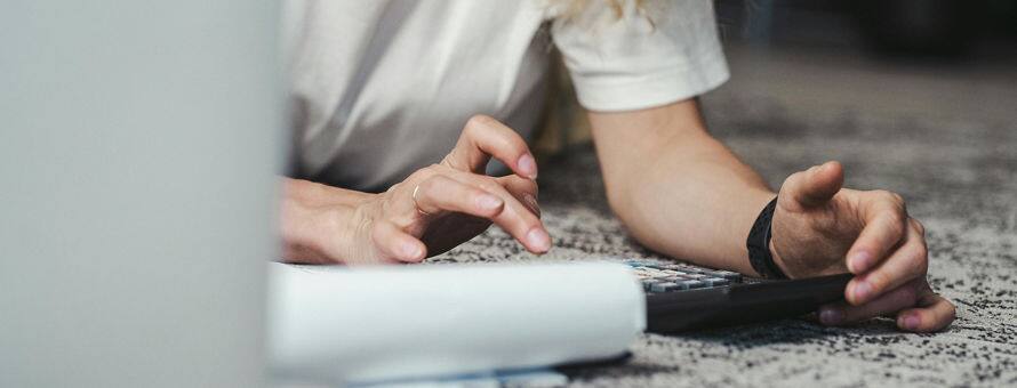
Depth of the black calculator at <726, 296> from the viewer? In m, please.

1.298

